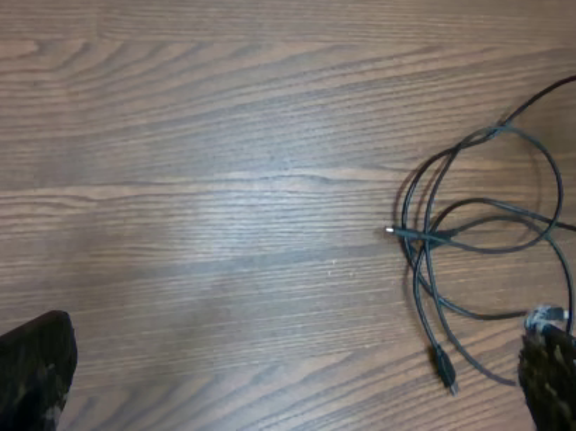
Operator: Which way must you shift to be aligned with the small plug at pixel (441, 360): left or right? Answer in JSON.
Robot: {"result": "right"}
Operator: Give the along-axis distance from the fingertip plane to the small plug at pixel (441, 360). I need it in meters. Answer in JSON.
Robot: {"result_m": 0.227}
